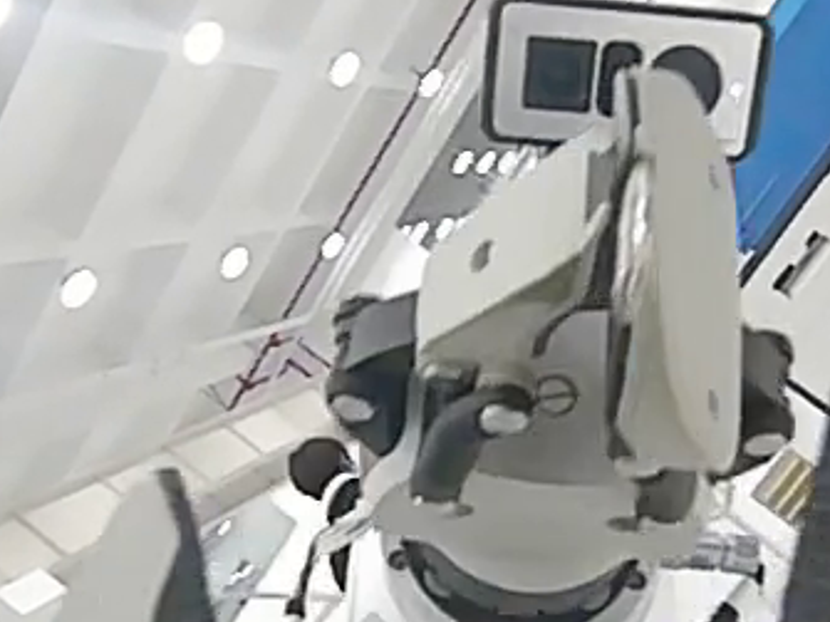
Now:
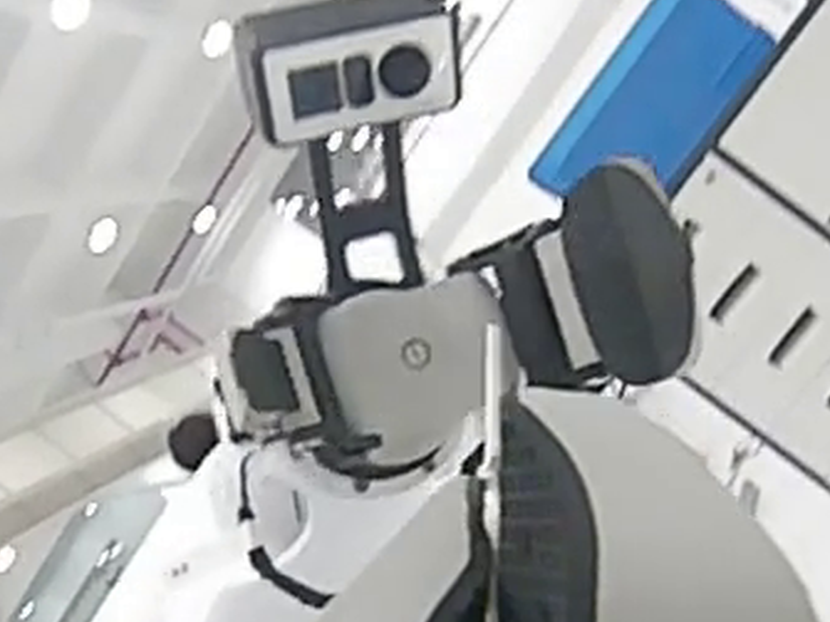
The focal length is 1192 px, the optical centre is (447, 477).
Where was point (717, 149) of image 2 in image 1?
out of view
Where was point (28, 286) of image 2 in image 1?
[164, 312]
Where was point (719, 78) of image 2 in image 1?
out of view
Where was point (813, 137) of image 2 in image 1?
out of view
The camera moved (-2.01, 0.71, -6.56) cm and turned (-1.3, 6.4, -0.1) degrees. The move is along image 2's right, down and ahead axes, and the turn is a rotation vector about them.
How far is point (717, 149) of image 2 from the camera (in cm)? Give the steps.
Same point in image 1: out of view, so can't triangulate
Depth by eye ≈ 253.2 cm
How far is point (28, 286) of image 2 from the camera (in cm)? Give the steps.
Same point in image 1: (164, 312)
Lens distortion: too large to triangulate
Depth by eye ≈ 602.2 cm
